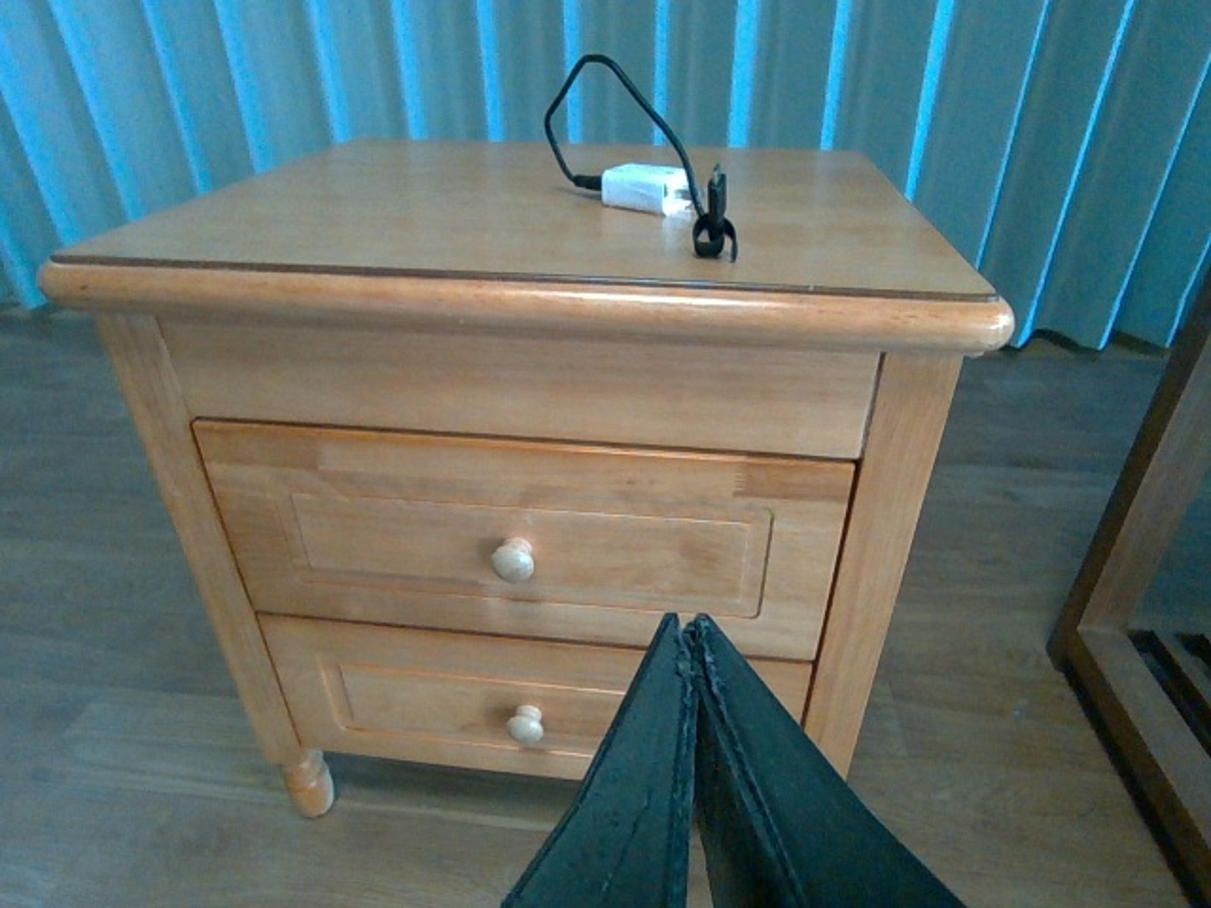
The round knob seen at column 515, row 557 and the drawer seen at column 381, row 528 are 89 mm apart.
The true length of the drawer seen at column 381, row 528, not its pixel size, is 370 mm.
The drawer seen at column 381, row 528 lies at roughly 454 mm from the camera.
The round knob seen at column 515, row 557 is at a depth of 430 mm.
